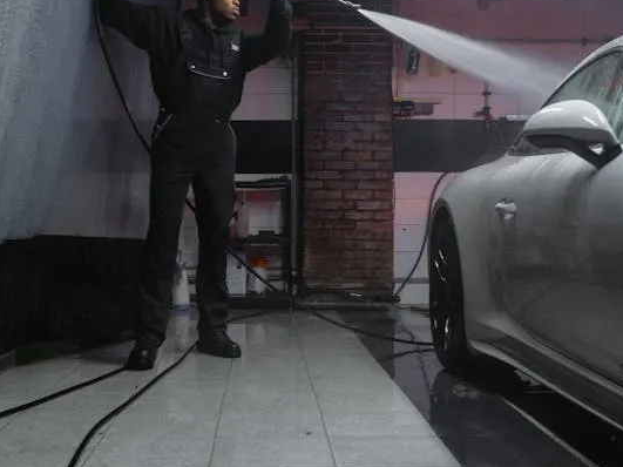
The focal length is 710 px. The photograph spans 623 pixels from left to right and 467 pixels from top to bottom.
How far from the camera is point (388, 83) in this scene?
6.44 m

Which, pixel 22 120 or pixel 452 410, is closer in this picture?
pixel 22 120

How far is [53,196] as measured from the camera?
2720 millimetres

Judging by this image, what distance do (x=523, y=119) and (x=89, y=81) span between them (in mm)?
4565

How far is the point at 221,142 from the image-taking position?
3576 millimetres

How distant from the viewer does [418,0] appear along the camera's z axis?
664cm

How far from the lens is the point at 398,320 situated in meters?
5.31

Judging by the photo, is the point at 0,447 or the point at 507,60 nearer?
the point at 0,447

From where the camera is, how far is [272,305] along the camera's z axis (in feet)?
19.7

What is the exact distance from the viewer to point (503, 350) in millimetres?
2630

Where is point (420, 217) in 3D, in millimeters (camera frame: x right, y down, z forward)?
(1011, -151, 6557)

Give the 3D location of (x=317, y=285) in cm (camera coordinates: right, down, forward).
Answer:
(5, 45, 629)

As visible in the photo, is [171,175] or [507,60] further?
[507,60]

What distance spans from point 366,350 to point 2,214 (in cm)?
236

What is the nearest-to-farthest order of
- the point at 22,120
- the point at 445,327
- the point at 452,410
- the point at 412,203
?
1. the point at 22,120
2. the point at 452,410
3. the point at 445,327
4. the point at 412,203

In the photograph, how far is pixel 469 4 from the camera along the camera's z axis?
6.66m

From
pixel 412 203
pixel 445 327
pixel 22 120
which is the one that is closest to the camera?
pixel 22 120

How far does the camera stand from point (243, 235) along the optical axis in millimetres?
6295

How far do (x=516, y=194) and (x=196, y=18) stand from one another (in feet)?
6.67

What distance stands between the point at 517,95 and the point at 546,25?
754 millimetres

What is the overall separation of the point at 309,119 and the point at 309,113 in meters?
0.05

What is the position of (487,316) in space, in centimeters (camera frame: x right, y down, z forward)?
(67, 31, 272)

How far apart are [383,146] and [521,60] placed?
1.69 metres
